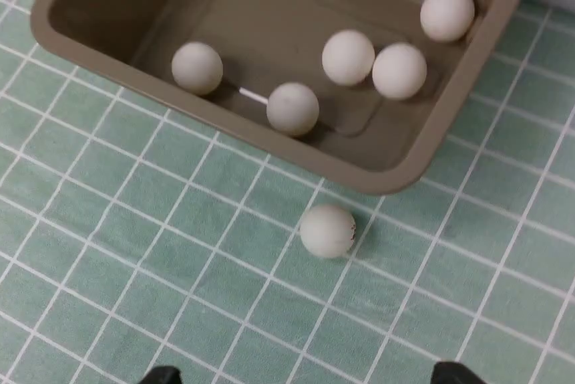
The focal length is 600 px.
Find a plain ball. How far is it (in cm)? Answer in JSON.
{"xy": [198, 64], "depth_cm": 46.3}
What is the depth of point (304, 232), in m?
0.439
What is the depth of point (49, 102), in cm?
51.5
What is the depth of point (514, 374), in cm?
40.7
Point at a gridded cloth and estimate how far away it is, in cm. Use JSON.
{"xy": [73, 249], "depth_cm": 47.5}
